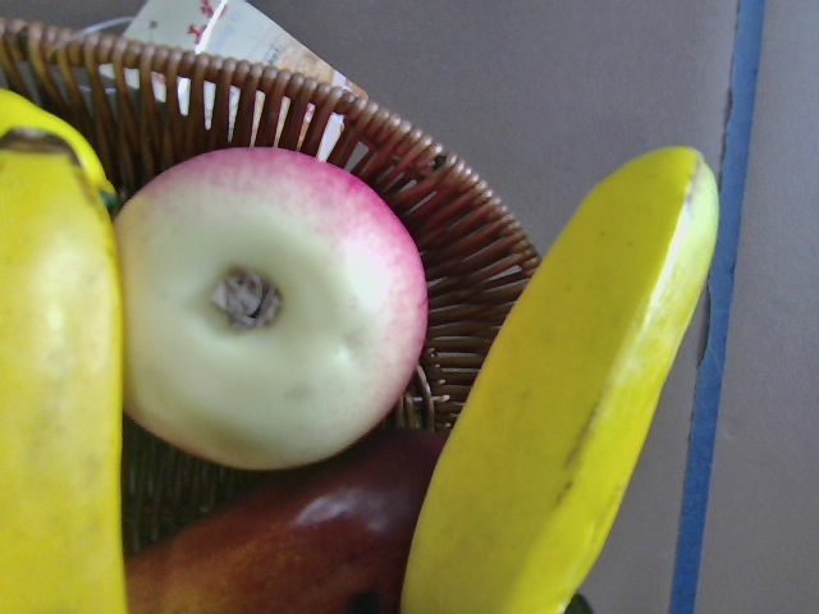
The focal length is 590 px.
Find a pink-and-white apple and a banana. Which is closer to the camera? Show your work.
Pink-and-white apple: at (274, 284), depth ≈ 12.4 cm
Banana: at (532, 472), depth ≈ 9.8 cm
Compare the depths: 9.8 < 12.4
Closer: banana
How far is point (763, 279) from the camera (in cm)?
21.9
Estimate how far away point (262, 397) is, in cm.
12.4
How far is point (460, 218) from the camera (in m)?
0.167
